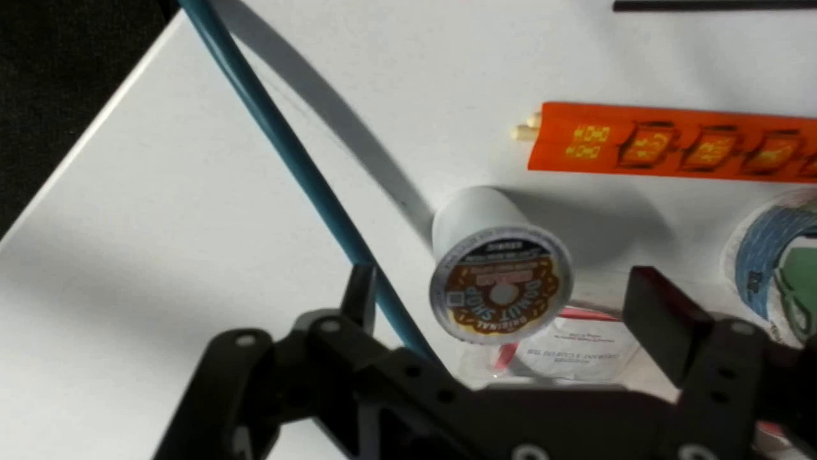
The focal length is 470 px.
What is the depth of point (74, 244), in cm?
18.7
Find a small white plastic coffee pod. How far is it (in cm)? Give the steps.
Position in the image: (500, 271)
Edge pixels: (436, 262), (571, 273)
Apparent size = sqrt((571 - 436)**2 + (273 - 262)**2) = 135 px
Real size ~ 4.6 cm
Depth = focal length * real size / apparent size = 470 * 4.6 / 135 = 16.0 cm
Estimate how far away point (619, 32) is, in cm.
16.3
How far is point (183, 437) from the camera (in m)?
0.080
